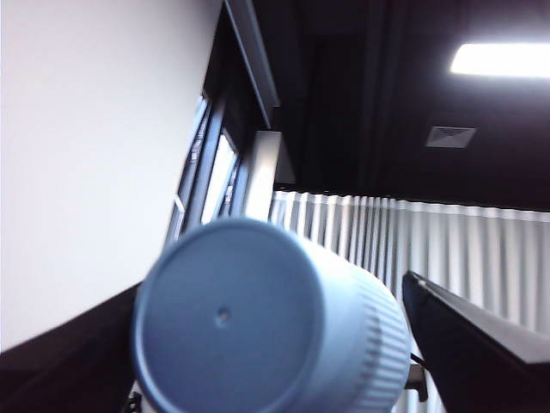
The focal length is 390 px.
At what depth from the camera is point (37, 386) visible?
7.5 cm

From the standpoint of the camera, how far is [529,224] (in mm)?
2750

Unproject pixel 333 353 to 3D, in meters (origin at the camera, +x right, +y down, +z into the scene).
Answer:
(0.010, 0.029, 0.079)

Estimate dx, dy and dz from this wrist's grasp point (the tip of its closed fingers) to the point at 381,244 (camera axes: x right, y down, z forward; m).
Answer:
(0.751, 0.258, 2.806)

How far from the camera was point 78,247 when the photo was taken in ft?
3.321

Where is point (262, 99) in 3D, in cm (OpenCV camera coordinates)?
(-13.9, -79.1, 287.0)

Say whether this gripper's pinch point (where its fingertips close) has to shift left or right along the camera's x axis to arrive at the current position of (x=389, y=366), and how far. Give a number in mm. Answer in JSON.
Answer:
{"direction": "right", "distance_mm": 26}

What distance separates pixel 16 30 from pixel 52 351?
898 millimetres

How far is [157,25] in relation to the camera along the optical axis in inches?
48.74

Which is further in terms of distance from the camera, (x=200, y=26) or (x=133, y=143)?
(x=200, y=26)

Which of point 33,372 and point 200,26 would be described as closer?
point 33,372

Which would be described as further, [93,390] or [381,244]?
[381,244]

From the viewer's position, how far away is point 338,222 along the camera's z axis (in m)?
3.068

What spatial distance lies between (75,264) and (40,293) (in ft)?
0.386

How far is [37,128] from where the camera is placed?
84.0 cm

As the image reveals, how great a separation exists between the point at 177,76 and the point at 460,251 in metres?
2.261

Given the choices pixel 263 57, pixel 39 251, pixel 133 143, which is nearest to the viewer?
pixel 39 251

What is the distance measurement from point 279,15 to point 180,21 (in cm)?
104.0

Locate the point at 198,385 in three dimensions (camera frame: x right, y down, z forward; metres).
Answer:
(-0.018, 0.038, 0.083)

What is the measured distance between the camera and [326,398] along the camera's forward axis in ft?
0.256

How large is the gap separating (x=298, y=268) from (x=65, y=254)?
1.041 metres

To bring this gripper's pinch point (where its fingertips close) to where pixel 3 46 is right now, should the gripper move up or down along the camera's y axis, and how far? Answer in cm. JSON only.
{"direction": "up", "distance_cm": 32.9}

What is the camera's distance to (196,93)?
1599mm

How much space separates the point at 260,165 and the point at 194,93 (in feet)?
4.691

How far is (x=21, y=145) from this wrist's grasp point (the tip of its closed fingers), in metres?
0.873

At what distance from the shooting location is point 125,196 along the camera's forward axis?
118.7 centimetres

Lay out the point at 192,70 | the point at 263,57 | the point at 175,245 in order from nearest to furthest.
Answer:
the point at 175,245, the point at 192,70, the point at 263,57
